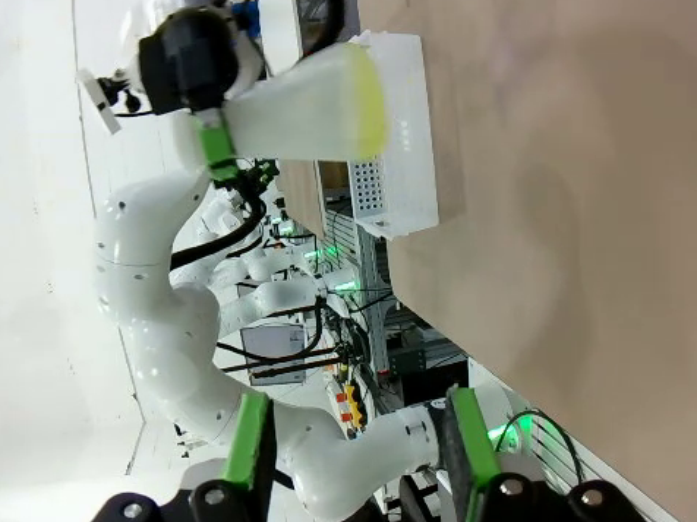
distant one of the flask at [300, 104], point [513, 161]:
point [513, 161]
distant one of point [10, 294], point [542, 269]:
point [10, 294]
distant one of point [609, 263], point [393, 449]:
point [393, 449]
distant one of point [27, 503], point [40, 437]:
point [40, 437]
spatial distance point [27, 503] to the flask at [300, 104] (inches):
176.1
